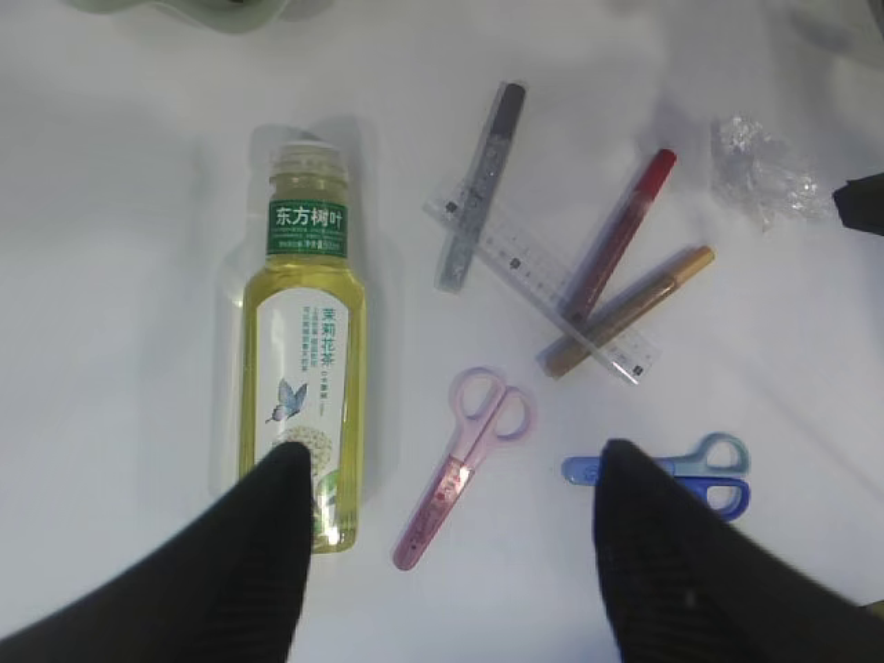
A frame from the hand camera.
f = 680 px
Question: Tallying items from right to left across the image, does the yellow-green bottle seen at (305, 300) get tallied before the pink scissors seen at (477, 435)?
Answer: no

Question: From the camera's view, the pink scissors seen at (477, 435) is not on which side of the yellow-green bottle seen at (305, 300): right or left?
Answer: left

